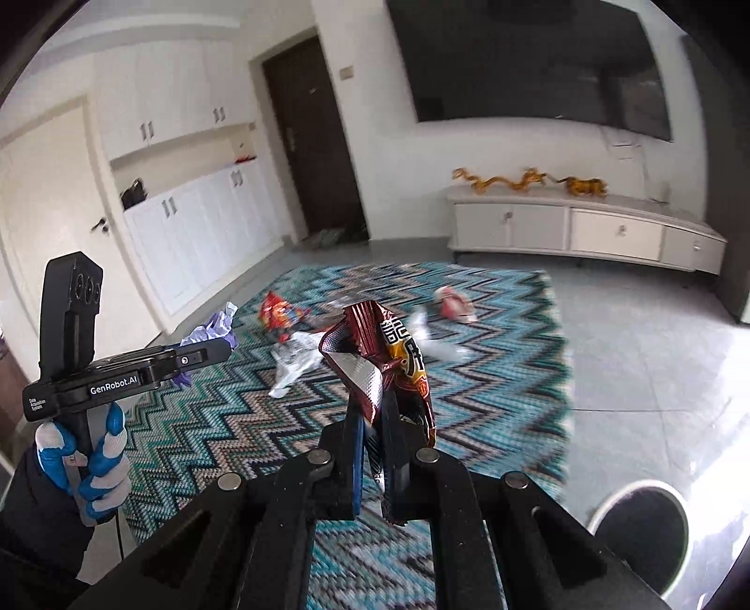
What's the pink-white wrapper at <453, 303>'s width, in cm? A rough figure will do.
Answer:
Around 4 cm
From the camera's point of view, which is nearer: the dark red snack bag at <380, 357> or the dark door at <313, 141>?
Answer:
The dark red snack bag
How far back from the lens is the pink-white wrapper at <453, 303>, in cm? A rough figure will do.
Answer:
Around 36 cm
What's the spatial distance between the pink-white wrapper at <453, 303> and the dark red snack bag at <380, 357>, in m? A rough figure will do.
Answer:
Around 0.26 m
